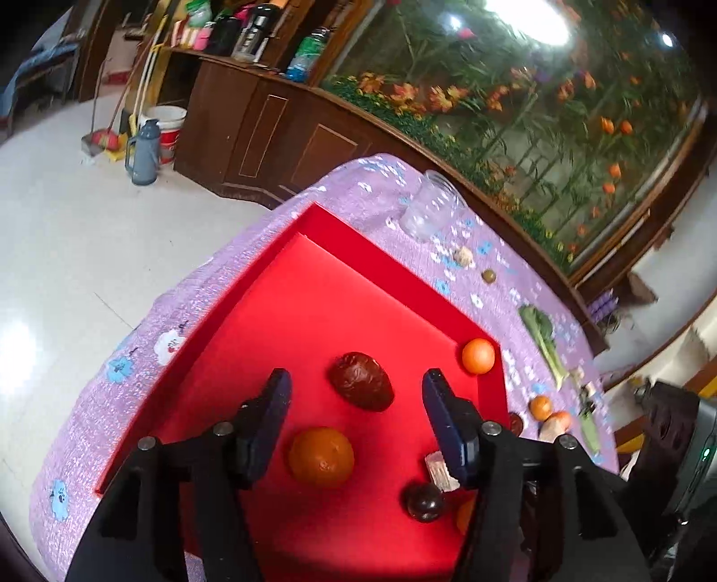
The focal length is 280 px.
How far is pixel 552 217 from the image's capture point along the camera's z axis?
3.903ft

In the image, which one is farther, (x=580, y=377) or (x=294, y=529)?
(x=580, y=377)

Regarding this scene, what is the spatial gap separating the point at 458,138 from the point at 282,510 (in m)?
1.43

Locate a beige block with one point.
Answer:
(442, 470)

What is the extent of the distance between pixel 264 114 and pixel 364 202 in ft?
3.74

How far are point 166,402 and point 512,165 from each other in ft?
4.95

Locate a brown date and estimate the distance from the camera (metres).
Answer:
(361, 381), 0.155 metres

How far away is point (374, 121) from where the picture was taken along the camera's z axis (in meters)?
1.05

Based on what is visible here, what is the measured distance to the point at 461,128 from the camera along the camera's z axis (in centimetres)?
105.2

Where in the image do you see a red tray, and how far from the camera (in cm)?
(314, 286), 20.6 cm

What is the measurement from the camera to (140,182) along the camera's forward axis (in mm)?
1037

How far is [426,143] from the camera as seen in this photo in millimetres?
1124

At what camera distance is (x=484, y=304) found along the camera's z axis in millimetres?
375

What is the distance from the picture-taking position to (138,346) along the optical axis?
12.0 cm

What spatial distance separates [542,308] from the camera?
559 millimetres

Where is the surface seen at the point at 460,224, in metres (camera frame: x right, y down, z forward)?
(0.219, -0.165, 0.544)

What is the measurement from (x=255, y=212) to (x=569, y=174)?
1730 millimetres

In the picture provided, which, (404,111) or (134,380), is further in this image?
(404,111)

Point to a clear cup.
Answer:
(428, 210)

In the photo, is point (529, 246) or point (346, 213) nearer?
point (346, 213)

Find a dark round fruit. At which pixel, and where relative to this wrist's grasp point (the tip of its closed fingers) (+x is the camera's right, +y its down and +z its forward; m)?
[424,502], offset (0.039, 0.082, -0.004)

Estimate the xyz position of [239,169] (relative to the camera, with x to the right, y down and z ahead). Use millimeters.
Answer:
(-632, -708, 1253)
